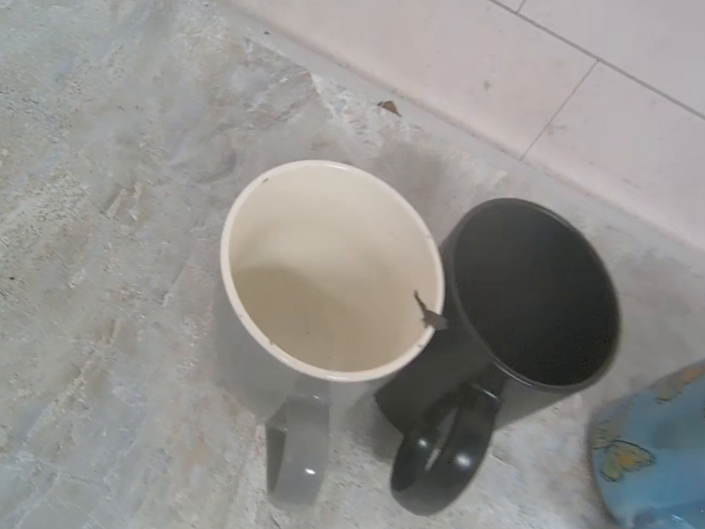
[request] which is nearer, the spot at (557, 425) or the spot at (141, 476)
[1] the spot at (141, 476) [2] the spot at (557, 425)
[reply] [1]
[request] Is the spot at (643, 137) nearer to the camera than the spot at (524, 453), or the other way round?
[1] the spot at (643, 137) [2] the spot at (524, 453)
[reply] [2]
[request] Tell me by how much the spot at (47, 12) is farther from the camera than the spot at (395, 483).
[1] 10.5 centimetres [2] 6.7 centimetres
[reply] [1]
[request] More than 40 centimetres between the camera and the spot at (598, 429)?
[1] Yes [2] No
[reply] [2]
